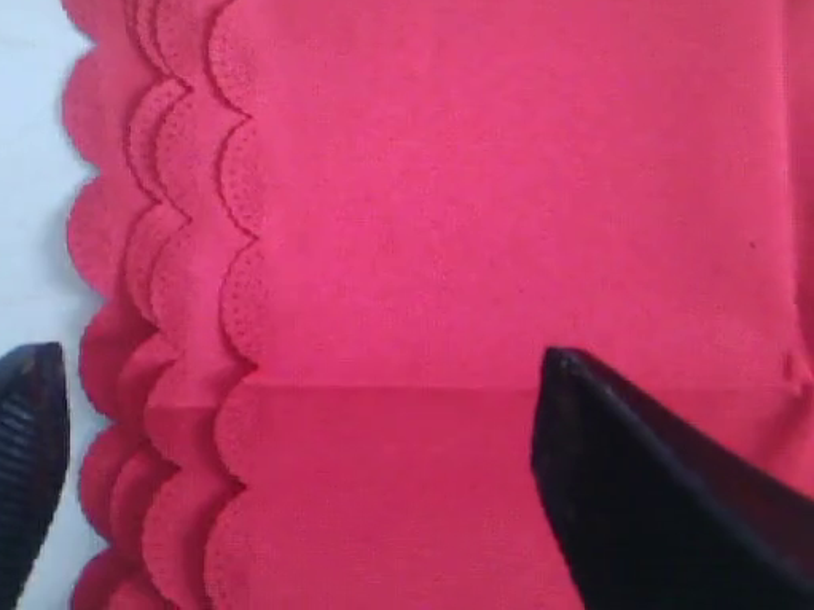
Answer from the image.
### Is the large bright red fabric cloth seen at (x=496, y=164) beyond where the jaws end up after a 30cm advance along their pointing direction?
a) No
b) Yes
a

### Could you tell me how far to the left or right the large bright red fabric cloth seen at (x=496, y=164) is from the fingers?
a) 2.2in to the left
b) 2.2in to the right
b

